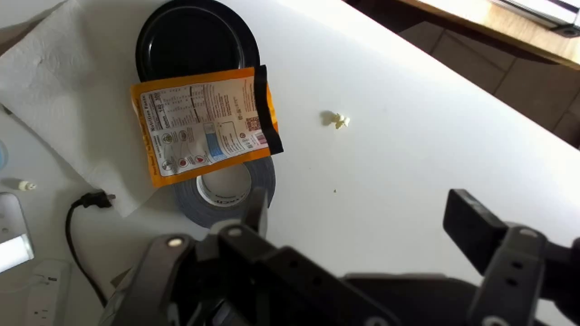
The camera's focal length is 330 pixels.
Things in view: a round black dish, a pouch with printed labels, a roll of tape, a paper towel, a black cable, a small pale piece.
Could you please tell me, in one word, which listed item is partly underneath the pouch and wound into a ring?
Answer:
Tape
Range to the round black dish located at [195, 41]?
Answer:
452 mm
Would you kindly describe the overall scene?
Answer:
A white tabletop holds a printed pouch with orange edges, resting across a round black dish and a roll of grey tape. A white paper towel and a black cable lie to the left, and a small pale piece sits alone near the middle. Dark gripper parts fill much of the lower edge of the view.
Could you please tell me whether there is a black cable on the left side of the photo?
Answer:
Yes, there is.
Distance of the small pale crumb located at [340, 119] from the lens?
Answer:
528 mm
